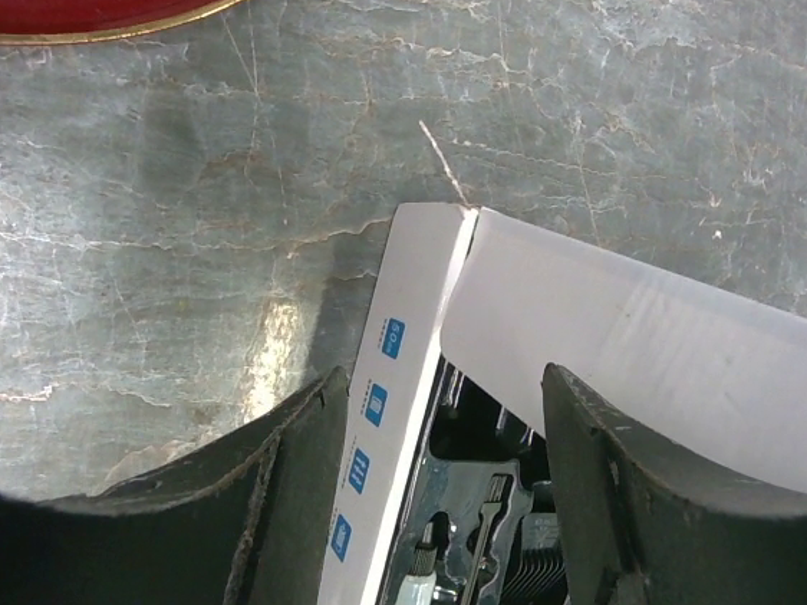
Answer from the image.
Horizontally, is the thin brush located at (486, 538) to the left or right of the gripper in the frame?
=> Right.
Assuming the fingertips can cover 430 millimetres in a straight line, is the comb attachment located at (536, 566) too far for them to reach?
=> No.
